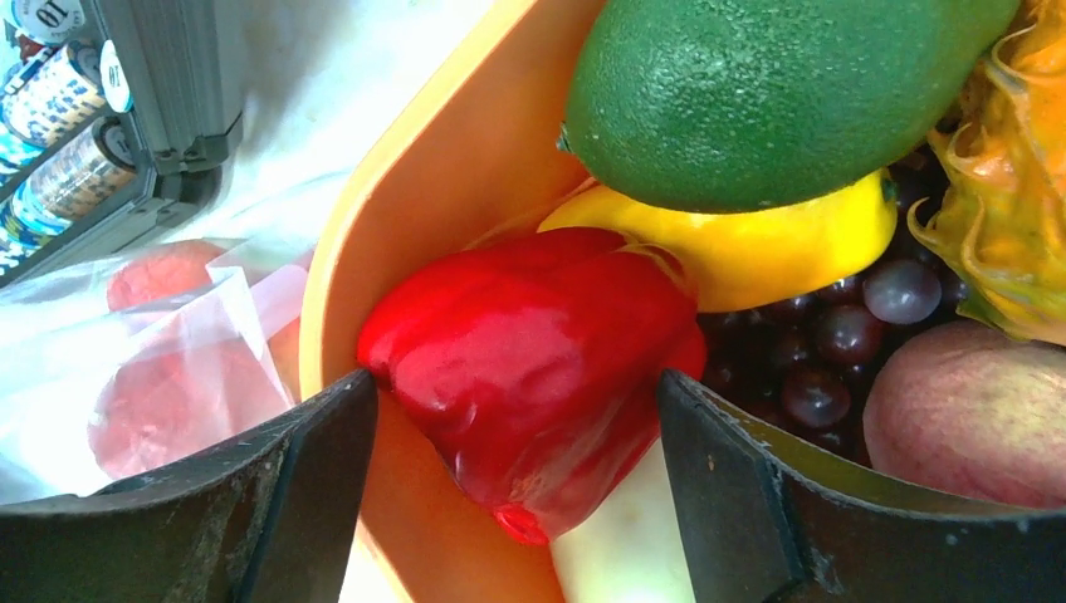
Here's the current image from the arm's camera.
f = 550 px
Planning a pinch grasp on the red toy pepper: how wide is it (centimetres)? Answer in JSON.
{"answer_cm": 8.1}
